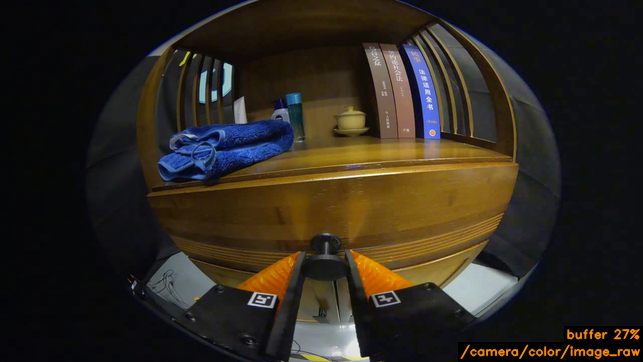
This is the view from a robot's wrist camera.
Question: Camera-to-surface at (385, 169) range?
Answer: Around 11.9 cm.

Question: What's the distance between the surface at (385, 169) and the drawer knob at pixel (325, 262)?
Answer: Around 8.9 cm.

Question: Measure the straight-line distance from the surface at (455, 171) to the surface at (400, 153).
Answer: Around 6.0 cm.

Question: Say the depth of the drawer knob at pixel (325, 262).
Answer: Around 10.2 cm.

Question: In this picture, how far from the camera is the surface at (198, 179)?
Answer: Around 13.6 cm.

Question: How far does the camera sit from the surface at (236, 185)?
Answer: Around 12.7 cm.

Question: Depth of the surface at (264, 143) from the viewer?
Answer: Around 20.8 cm.

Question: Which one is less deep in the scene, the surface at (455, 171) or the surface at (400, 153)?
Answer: The surface at (455, 171).

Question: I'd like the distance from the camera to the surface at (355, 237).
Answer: Around 13.2 cm.

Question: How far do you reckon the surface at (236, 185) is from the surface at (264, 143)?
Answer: Around 10.6 cm.

